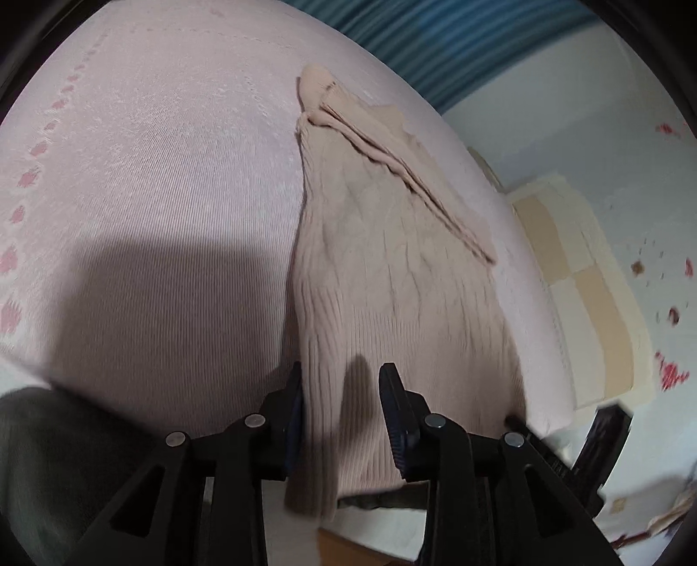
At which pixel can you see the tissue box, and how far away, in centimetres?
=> Not in view
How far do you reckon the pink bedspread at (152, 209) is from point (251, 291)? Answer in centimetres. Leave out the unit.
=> 7.4
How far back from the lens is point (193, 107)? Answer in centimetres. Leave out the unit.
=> 14.8
